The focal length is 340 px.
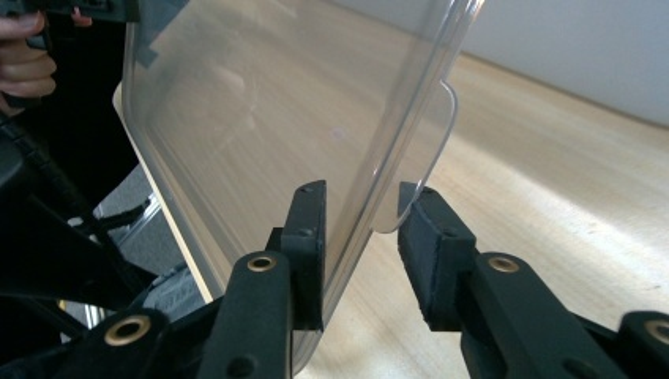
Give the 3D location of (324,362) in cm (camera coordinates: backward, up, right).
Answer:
(-16.4, -8.3, -0.5)

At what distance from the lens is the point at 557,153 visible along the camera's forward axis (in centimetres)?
15.2

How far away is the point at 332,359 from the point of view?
0.533ft

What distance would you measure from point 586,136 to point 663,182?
0.03 meters

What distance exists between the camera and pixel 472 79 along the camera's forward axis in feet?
0.61

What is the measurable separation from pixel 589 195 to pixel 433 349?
9.1 cm

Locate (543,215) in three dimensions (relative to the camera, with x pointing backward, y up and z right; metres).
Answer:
(-0.145, -0.011, 0.089)

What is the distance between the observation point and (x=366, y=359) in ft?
0.51

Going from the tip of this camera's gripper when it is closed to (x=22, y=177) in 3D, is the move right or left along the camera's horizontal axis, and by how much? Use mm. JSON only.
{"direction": "left", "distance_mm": 257}

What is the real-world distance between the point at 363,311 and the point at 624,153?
131 millimetres

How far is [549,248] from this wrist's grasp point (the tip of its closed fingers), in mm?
86

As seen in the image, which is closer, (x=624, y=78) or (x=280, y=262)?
(x=280, y=262)

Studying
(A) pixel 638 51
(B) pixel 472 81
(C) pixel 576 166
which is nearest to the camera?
(A) pixel 638 51

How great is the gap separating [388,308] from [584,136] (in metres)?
0.12

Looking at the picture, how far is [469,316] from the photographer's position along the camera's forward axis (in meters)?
0.07

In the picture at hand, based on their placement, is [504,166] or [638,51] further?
[504,166]

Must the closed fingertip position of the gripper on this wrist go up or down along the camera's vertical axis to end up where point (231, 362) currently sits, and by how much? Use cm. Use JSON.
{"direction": "down", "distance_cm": 1.7}

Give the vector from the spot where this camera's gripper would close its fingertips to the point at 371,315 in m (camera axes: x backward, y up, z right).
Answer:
(-0.050, -0.053, 0.009)

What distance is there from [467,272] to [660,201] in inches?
4.38

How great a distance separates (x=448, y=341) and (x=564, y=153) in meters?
0.10

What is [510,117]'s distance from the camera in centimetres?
16.8

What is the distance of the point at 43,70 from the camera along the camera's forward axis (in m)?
0.27

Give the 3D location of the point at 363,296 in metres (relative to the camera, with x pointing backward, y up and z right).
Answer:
(-0.167, -0.052, 0.014)

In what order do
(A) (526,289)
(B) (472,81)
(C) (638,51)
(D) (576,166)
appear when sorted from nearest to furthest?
(A) (526,289) → (C) (638,51) → (D) (576,166) → (B) (472,81)

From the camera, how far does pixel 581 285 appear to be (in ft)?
0.43

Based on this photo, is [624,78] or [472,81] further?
[472,81]

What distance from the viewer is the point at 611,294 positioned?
0.13 m
